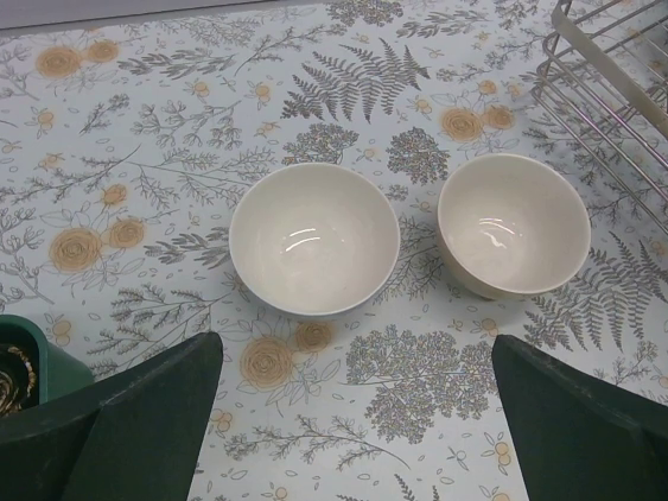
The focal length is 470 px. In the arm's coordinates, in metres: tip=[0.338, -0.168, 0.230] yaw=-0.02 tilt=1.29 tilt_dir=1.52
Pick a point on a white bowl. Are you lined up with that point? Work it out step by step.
White bowl: pixel (313, 238)
Where the gripper would land if lowered straight down: (328, 426)
Error right in the image ≈ -0.017 m
Error up in the image ≈ 0.141 m
Image right, in the arm's axes = (cos(yaw), sin(yaw)) = (cos(-0.02), sin(-0.02)) = (1.000, -0.020)
Image up, in the arm's axes = (-sin(yaw), cos(yaw)) = (0.020, 1.000)
Move = error right · image right + error up · image up = -0.017 · (1.000, -0.020) + 0.141 · (0.020, 1.000) = (-0.014, 0.141) m
New position = tip + move = (0.338, -0.168) + (-0.014, 0.141) = (0.324, -0.027) m
Length of the move = √((-0.014)² + 0.141²) = 0.142 m
Lined up (within 0.02 m)? 0.142 ≥ 0.02, so no
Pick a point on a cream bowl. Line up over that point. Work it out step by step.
Cream bowl: pixel (513, 224)
Where the gripper would land if lowered straight down: (328, 426)
Error right in the image ≈ 0.155 m
Error up in the image ≈ 0.169 m
Image right, in the arm's axes = (cos(yaw), sin(yaw)) = (cos(-0.02), sin(-0.02)) = (1.000, -0.020)
Image up, in the arm's axes = (-sin(yaw), cos(yaw)) = (0.020, 1.000)
Move = error right · image right + error up · image up = 0.155 · (1.000, -0.020) + 0.169 · (0.020, 1.000) = (0.158, 0.166) m
New position = tip + move = (0.338, -0.168) + (0.158, 0.166) = (0.496, -0.002) m
Length of the move = √(0.158² + 0.166²) = 0.229 m
Lined up before the move (within 0.02 m)? 0.229 ≥ 0.02, so no
